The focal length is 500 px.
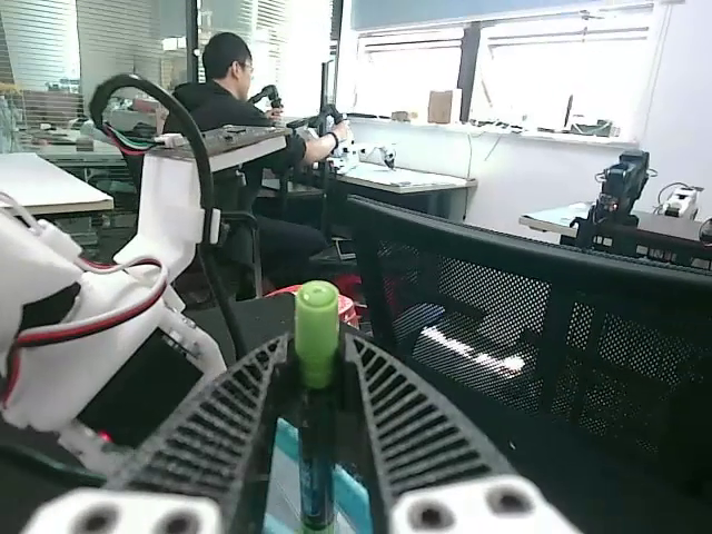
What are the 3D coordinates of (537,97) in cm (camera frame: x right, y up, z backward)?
(90.1, 78.5, -242.0)

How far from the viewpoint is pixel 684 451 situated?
1.371ft

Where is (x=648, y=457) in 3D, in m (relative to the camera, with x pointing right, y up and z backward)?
(0.256, -0.168, -0.433)

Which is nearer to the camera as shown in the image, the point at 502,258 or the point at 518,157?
the point at 502,258

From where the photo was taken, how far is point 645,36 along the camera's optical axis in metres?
2.033

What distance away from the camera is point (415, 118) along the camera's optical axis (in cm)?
291.6

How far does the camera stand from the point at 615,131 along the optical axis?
2156mm

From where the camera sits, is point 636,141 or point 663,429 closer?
point 663,429

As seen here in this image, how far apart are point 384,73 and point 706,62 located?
1.686 metres

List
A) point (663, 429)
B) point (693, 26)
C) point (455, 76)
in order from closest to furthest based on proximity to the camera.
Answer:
point (663, 429) → point (693, 26) → point (455, 76)

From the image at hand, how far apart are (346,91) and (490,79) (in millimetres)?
1017

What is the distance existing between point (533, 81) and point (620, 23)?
1.396 ft

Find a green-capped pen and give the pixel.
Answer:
(317,316)

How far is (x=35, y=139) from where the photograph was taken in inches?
107.35

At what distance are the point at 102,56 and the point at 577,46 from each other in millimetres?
2431

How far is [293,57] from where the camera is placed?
322.1cm

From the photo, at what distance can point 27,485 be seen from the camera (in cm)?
38.8

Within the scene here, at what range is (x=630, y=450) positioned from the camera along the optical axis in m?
0.441
